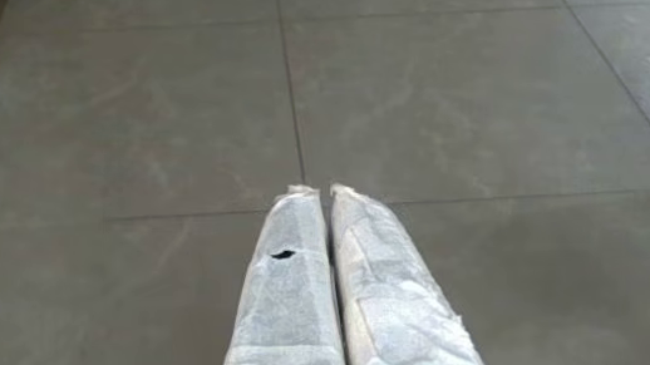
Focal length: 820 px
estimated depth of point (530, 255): 1.21 m
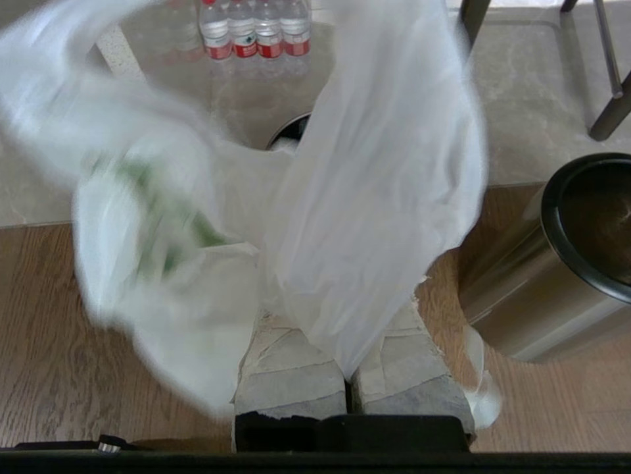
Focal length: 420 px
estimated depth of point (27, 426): 0.72 m
